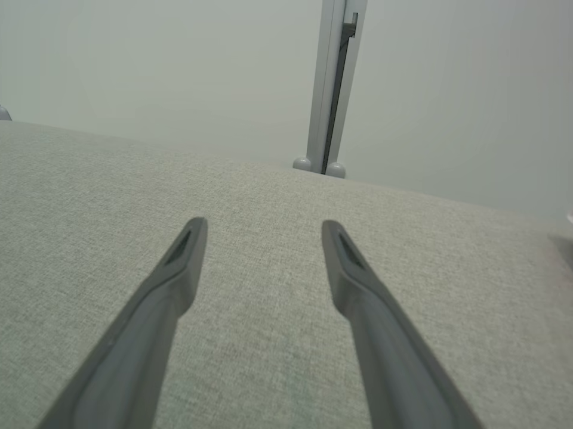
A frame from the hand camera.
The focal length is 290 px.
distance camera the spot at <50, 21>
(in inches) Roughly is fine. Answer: 24
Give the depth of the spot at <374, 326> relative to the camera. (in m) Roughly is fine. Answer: 0.07
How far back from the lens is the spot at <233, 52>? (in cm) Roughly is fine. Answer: 53
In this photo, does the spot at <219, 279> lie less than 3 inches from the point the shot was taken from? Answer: No
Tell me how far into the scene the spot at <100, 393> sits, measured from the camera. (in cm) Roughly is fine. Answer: 5
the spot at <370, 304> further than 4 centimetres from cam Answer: Yes
